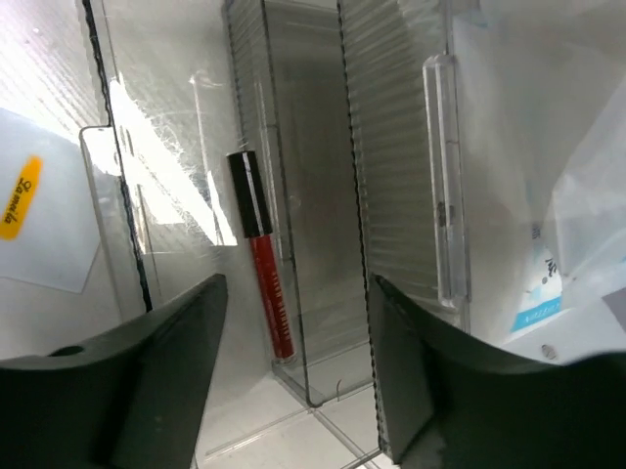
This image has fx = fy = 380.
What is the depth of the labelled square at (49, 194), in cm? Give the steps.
Actual size ≈ 7.8 cm
Edges: (49, 131), (49, 287)
Size in the image = 287 - 131 = 156 px
Depth = focal length · actual size / size in the image = 380 · 7.8 / 156 = 19.0 cm
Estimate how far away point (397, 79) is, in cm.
12.3
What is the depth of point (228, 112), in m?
0.23
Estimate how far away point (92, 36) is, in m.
0.20
